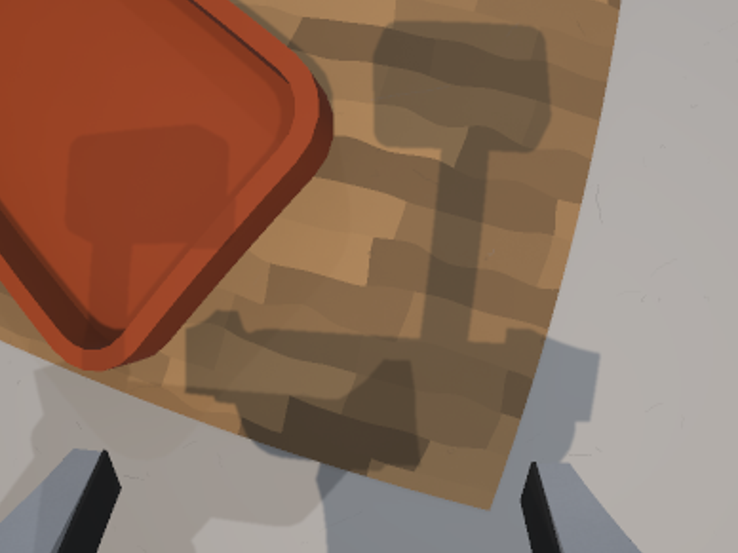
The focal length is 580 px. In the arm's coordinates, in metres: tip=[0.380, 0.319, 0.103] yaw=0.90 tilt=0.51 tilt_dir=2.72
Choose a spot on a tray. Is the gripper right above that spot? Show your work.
Tray: pixel (97, 118)
Going straight down, the gripper lands at: (368, 399)
Error right in the image ≈ -0.109 m
Error up in the image ≈ 0.104 m
Image right, in the arm's axes = (cos(yaw), sin(yaw)) = (cos(0.90), sin(0.90)) = (0.622, 0.783)
Image up, in the arm's axes = (-sin(yaw), cos(yaw)) = (-0.783, 0.622)
Move = error right × image right + error up × image up = -0.109 × (0.622, 0.783) + 0.104 × (-0.783, 0.622) = (-0.149, -0.021) m
New position = tip + move = (0.380, 0.319) + (-0.149, -0.021) = (0.231, 0.298) m
Distance to move = √((-0.149)² + (-0.021)²) = 0.150 m
Lined up (within 0.02 m)? 0.150 ≥ 0.02, so no
